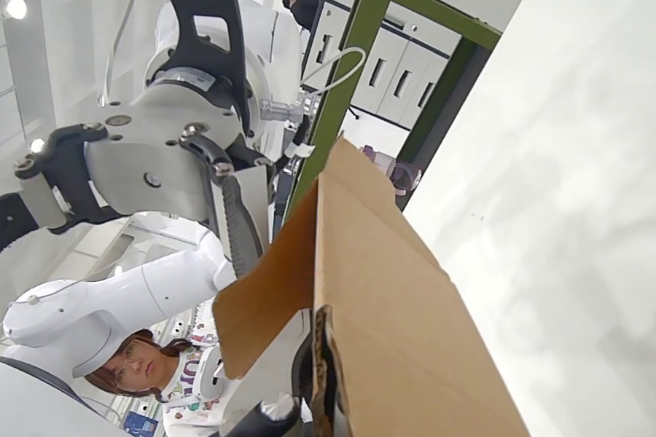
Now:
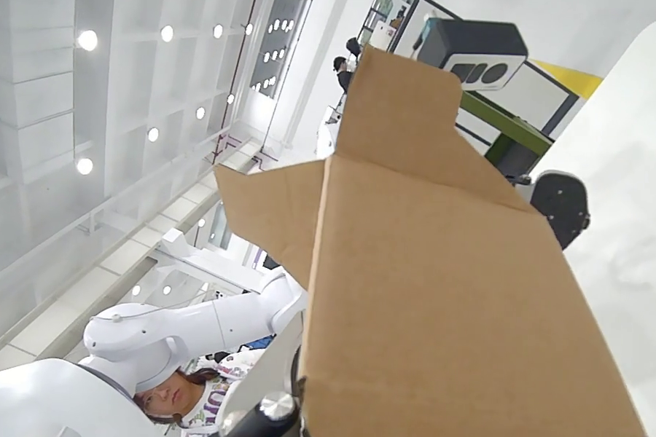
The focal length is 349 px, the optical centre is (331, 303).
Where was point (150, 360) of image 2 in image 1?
[82, 339]
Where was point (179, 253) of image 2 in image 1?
[155, 226]
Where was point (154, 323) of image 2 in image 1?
[72, 299]
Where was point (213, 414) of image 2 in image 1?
[190, 385]
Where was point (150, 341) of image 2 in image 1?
[72, 320]
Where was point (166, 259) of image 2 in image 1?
[142, 234]
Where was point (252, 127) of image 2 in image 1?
hidden
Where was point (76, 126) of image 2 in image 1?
[21, 104]
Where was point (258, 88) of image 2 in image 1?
hidden
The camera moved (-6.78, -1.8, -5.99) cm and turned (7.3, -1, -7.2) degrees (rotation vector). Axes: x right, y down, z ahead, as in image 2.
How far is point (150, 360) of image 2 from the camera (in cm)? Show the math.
Same point in image 1: (82, 339)
Lens distortion: too large to triangulate
Estimated depth ≈ 54.5 cm
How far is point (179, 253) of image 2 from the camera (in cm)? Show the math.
Same point in image 1: (155, 226)
Lens distortion: small
Without the rotation = (155, 226) rotated by (-7.3, 1, 7.2) degrees = (174, 252)
Shift in x = 174 - 179 = -5 px, too small to triangulate
Estimated depth ≈ 568.3 cm
